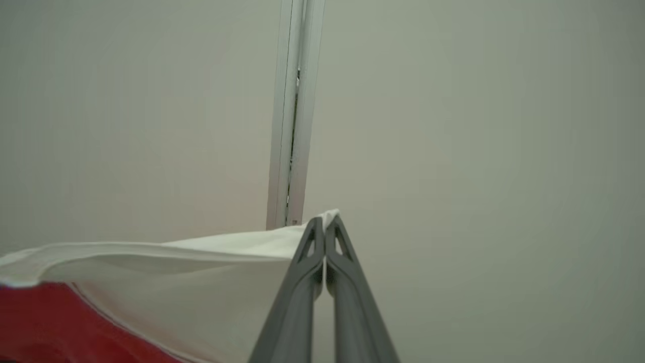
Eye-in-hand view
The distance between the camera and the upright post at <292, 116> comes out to 46.5 cm.
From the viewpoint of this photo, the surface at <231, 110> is 46.8 cm away.
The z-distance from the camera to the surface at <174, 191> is 50.5 cm.
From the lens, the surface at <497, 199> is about 44.8 cm away.
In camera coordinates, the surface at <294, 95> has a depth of 45.8 cm.
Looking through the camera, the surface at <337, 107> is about 45.4 cm away.
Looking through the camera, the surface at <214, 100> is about 46.7 cm away.
